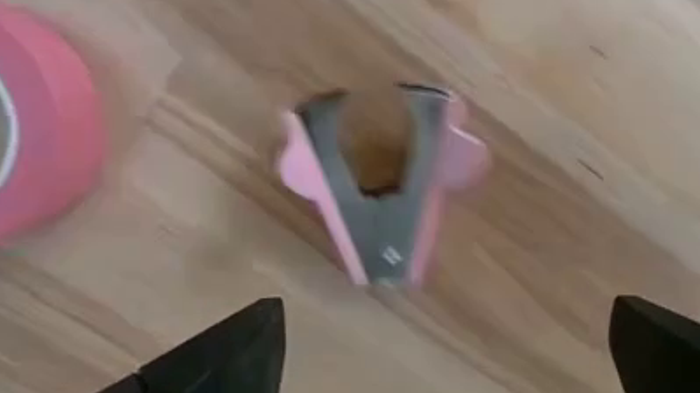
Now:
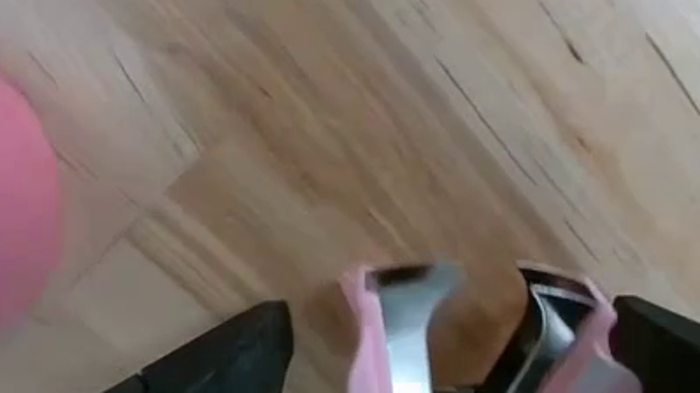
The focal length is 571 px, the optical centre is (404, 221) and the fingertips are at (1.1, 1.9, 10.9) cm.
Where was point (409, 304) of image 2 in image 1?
[322, 120]
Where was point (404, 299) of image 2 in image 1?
[319, 117]
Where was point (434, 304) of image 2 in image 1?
[338, 116]
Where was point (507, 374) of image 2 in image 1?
[403, 161]
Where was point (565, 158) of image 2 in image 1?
[432, 16]
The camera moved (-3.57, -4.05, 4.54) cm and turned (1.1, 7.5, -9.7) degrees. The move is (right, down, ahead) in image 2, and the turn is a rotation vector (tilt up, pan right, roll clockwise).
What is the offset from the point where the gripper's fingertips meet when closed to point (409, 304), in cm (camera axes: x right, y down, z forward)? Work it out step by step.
Match in image 1: (322, 120)
Lens distortion: small
Corrected for the turn = (322, 120) rotated by (-1.1, -7.5, 9.7) degrees = (263, 110)
Shift in y = 110 - 304 = -194 px
Pixels from centre = 110 - 221 = -111 px
Depth = (focal length · move down - pixels from centre · move ahead) / shift = (571 · (-4.05) - (-111) · 4.54) / (-194) = (-2312.55 - (-503.94)) / (-194) = -1808.61 / (-194) = 9.3 cm
Right of the camera = (x - centre x) · depth / focal length = (409 - 404) · 9.3 / 571 = 0.1 cm
Down from the camera = (y - centre y) · depth / focal length = (304 - 221) · 9.3 / 571 = 1.4 cm
Offset = (right, down, depth) - fingertips = (0.1, 1.4, 9.3) - (1.1, 1.9, 10.9) = (-1.0, -0.5, -1.6) cm
Would the fingertips close on that exact spot? maybe
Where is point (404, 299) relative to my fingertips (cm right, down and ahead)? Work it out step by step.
Match in image 1: (319, 117)
Lens distortion: small
Corrected for the turn = (319, 117) rotated by (-1.1, -7.5, 9.7) degrees = (260, 106)
Shift in y = 106 - 299 = -193 px
Pixels from centre = 106 - 221 = -115 px
Depth = (focal length · move down - pixels from centre · move ahead) / shift = (571 · (-4.05) - (-115) · 4.54) / (-193) = (-2312.55 - (-522.1)) / (-193) = -1790.45 / (-193) = 9.3 cm
Right of the camera = (x - centre x) · depth / focal length = (404 - 404) · 9.3 / 571 = 0.0 cm
Down from the camera = (y - centre y) · depth / focal length = (299 - 221) · 9.3 / 571 = 1.3 cm
Offset = (right, down, depth) - fingertips = (0.0, 1.3, 9.3) - (1.1, 1.9, 10.9) = (-1.1, -0.6, -1.6) cm
Would the fingertips close on that exact spot? maybe
